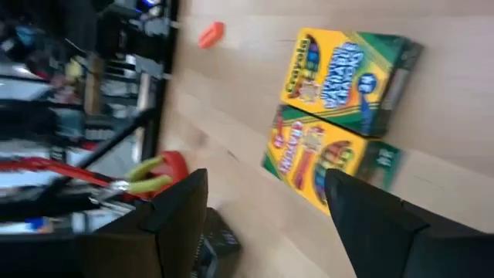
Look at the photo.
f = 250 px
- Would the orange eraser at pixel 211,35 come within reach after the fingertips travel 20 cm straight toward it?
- Nope.
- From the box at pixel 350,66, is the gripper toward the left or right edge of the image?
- Left.
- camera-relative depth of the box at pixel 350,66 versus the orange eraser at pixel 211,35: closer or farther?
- Closer.
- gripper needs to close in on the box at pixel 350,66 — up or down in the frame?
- Up.
